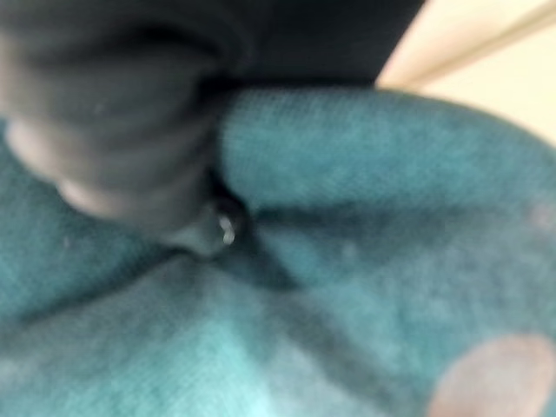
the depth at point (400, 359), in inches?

4.0

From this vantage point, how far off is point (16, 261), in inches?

3.6

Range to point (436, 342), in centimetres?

9.9

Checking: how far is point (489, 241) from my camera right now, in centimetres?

9.1

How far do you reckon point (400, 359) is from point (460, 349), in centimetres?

2.0

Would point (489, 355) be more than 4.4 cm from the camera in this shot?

Yes

